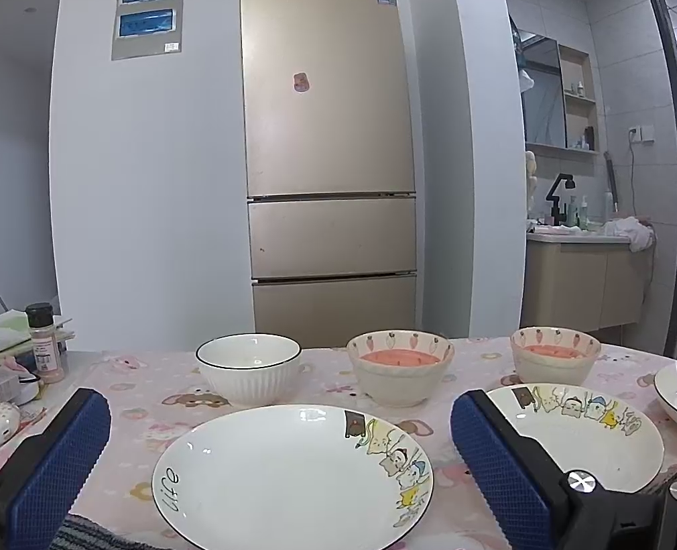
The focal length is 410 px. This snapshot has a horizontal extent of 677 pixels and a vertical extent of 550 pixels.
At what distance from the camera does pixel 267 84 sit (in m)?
1.13

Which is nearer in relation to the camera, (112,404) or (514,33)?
(112,404)

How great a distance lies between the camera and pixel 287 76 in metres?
1.14

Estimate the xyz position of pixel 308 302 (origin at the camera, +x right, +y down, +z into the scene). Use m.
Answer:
(-0.091, 0.086, 1.262)

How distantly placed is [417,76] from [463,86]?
0.43 metres

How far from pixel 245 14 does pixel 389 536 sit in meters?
1.33

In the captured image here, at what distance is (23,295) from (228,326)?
2.38 m

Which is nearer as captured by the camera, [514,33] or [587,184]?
[514,33]

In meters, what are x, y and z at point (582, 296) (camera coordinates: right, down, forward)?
(1.062, 0.090, 1.551)

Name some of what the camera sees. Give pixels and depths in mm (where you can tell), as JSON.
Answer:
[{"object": "pink cartoon tablecloth", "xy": [141, 396], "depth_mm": 443}, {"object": "spice jar", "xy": [45, 344], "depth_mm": 439}, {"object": "gold fridge", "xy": [328, 155], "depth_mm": 1199}, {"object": "white ribbed bowl", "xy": [249, 367]}]

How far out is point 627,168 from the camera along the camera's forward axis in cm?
182.1

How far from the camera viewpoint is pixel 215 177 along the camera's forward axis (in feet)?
5.36

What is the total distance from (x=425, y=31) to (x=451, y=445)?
1733 mm

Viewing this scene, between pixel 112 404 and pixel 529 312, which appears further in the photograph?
pixel 529 312

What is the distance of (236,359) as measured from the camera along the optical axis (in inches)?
18.88

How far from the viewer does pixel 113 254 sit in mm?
1607

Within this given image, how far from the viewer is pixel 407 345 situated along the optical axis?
1.671 ft

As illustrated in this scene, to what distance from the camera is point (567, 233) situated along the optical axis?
59.09 inches
